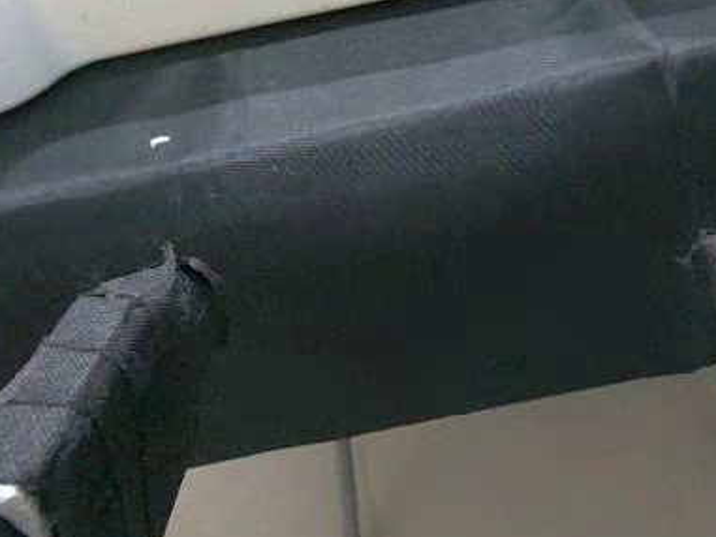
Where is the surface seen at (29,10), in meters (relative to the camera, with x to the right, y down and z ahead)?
(-0.102, -0.080, 0.239)

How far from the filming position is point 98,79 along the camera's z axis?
0.257 meters

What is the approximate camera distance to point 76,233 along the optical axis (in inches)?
8.71

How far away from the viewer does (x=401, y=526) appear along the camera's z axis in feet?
2.832

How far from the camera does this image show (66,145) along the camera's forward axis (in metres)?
0.234

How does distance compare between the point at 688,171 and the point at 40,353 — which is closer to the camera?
the point at 40,353

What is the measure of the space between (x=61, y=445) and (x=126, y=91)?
20.2 cm

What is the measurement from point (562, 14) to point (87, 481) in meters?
0.209

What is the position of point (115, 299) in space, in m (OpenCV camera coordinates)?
(-0.027, 0.003, 0.089)

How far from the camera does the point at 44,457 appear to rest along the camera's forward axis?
6.7 cm

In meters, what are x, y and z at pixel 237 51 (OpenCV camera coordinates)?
(-0.040, -0.073, 0.255)

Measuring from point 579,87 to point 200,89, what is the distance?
0.117 metres

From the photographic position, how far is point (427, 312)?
232mm

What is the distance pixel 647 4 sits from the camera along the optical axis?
225 mm

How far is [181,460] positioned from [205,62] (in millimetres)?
187

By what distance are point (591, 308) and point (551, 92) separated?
6.9cm

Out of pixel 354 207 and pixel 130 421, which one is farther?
pixel 354 207

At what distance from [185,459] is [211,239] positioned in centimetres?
12.8

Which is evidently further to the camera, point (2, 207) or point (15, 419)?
point (2, 207)

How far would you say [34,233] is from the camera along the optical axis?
0.221m

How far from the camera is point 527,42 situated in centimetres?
22.5
